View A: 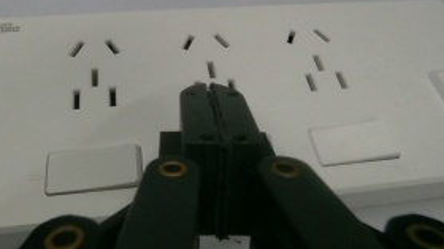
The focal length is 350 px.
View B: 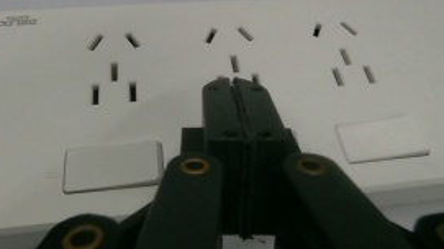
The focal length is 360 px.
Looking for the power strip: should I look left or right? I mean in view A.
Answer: Right
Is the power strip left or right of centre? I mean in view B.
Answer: Right
